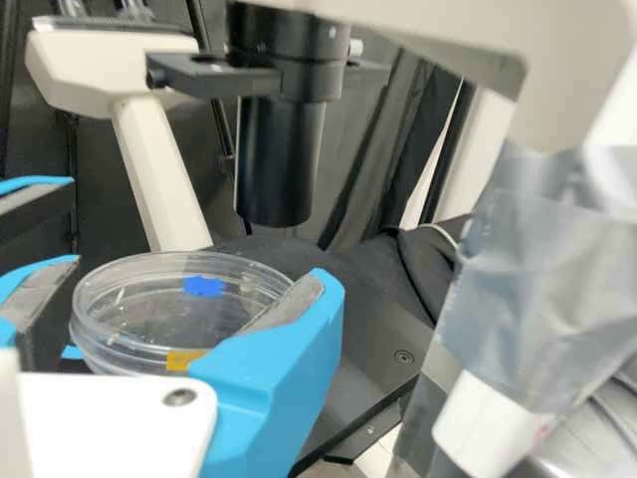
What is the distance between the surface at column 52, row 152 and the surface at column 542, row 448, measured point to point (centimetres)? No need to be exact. 88 centimetres
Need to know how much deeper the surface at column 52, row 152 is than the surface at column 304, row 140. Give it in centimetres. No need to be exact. The surface at column 52, row 152 sits 56 centimetres further back.
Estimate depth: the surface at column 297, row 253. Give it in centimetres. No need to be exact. Close to 38 centimetres.
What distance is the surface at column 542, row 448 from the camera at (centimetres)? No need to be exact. The surface at column 542, row 448 sits about 13 centimetres away.
